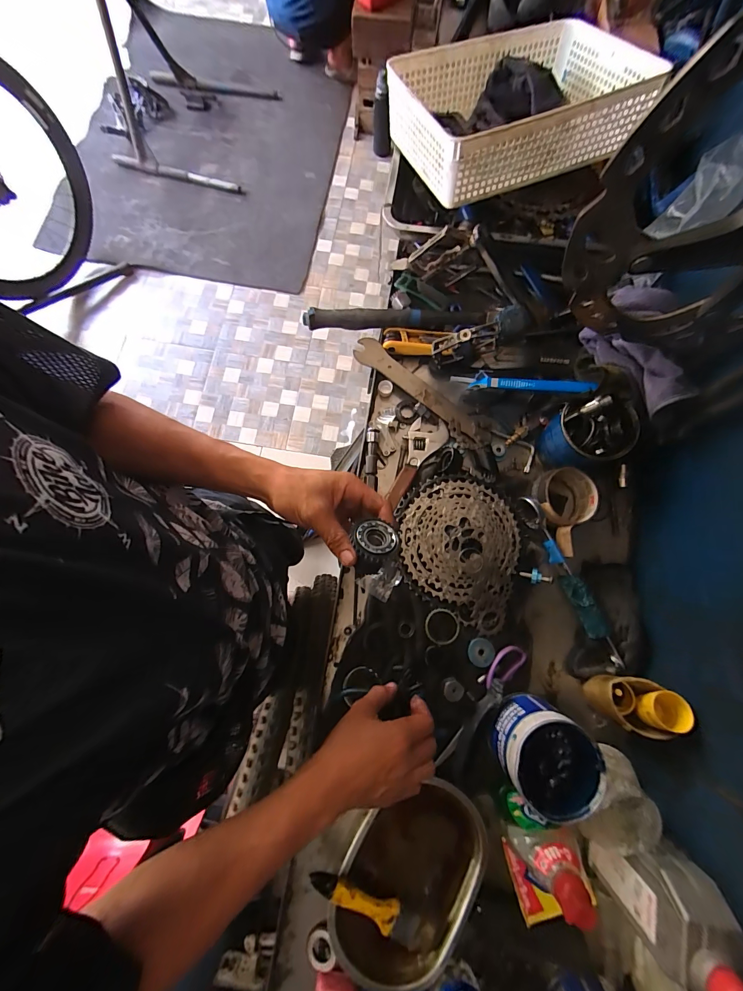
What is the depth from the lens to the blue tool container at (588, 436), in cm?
52.4
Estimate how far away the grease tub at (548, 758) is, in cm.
43.6
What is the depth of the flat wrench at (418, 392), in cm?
57.3
